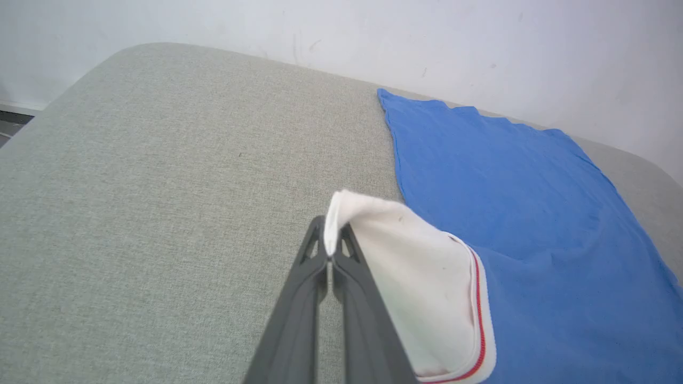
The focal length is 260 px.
<question>what depth is the spot at pixel (503, 203) at
Measure in centimetres. Just the number.</question>
<answer>29.4</answer>
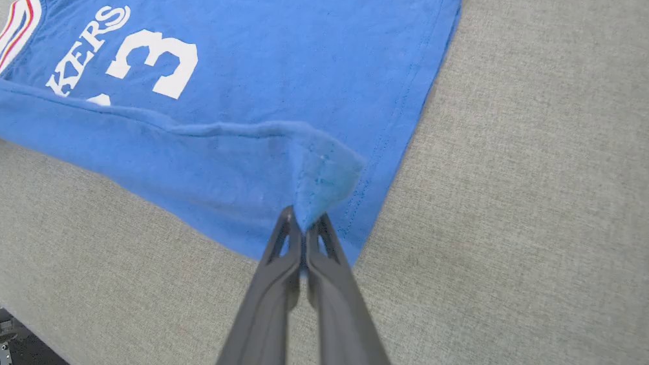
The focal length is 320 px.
<question>what depth is the spot at pixel (283, 59) at
Measure in centimetres. Just the number.</question>
<answer>25.6</answer>
